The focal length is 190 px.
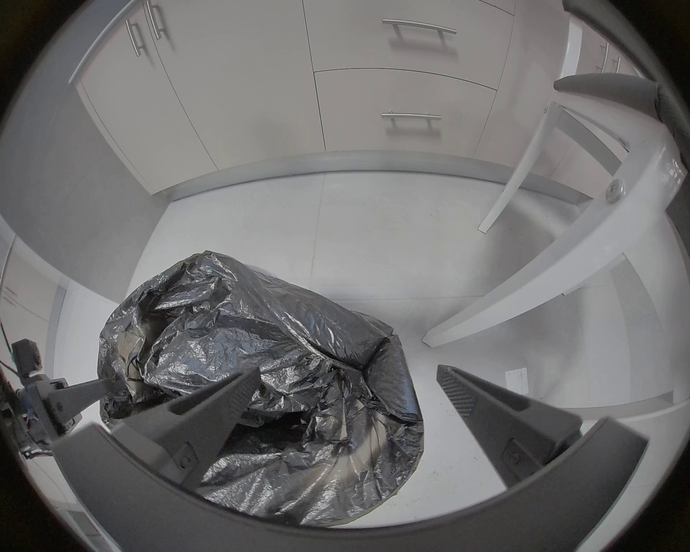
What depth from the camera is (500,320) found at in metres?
0.148

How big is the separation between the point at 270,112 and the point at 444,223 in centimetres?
55.5

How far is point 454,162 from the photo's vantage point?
50.5 centimetres

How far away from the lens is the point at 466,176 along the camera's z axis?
0.558m

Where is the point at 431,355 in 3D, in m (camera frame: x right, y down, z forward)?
(0.175, 0.157, 0.336)

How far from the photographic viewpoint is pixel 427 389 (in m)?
0.308

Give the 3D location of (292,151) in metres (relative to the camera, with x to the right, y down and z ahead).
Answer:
(-0.154, -0.368, 0.474)

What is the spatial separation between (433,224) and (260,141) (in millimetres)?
550

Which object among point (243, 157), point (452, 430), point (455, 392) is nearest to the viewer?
point (455, 392)

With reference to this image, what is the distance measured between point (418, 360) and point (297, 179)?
0.651 m

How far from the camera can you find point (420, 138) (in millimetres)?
418

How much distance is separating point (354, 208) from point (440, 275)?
29.3cm

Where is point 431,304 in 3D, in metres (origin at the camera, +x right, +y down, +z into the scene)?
(0.190, 0.060, 0.382)

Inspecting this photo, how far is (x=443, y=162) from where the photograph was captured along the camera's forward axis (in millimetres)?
514

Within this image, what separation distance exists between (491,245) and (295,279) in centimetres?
53.2

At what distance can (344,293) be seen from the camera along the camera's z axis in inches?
15.98

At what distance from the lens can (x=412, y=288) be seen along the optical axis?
0.401 metres

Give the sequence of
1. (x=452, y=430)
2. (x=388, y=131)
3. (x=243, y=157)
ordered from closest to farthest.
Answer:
(x=452, y=430) → (x=388, y=131) → (x=243, y=157)

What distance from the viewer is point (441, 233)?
0.461m

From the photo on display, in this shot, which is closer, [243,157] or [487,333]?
[487,333]

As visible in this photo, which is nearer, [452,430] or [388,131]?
[452,430]

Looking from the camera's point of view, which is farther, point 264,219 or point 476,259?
point 264,219

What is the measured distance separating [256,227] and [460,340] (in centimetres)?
60.2
